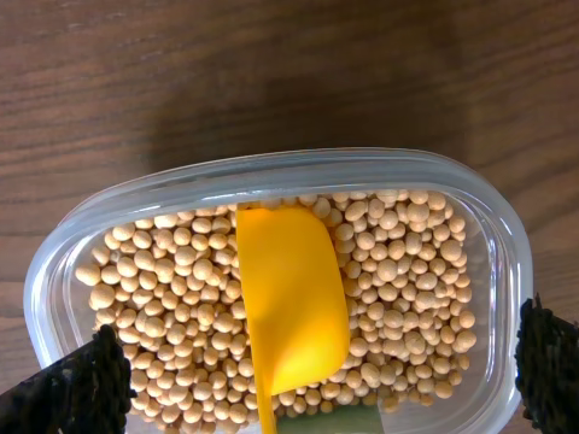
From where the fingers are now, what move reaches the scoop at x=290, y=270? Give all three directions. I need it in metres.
0.006 m to the left, 0.001 m up and 0.038 m forward
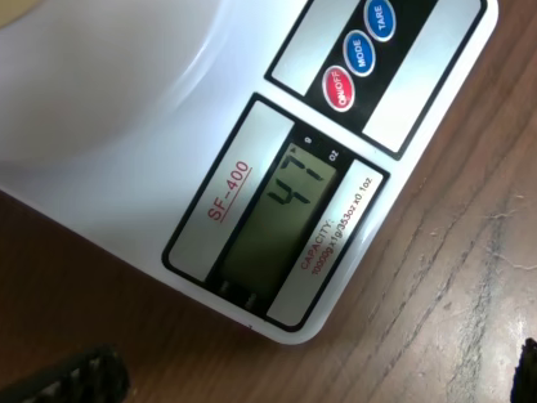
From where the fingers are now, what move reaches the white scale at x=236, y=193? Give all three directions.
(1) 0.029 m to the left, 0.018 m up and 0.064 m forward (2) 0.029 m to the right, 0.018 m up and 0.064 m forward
(1) 0.029 m to the left, 0.018 m up and 0.064 m forward
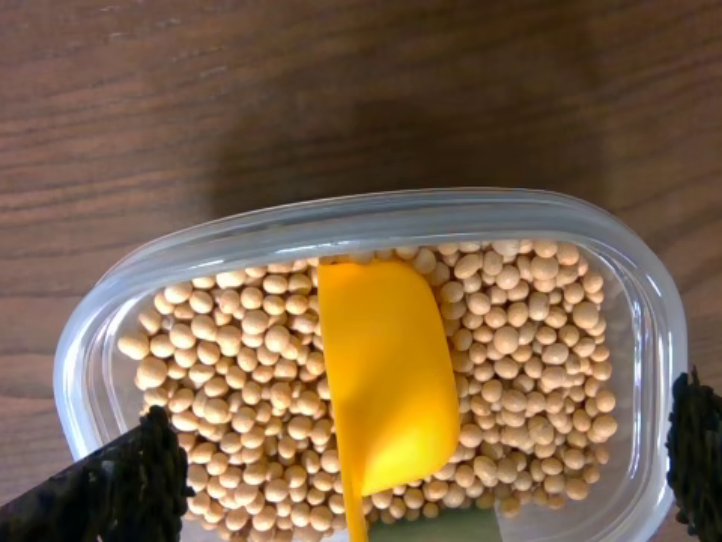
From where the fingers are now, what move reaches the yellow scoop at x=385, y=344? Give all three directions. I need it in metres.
0.006 m to the left, 0.001 m up and 0.035 m forward
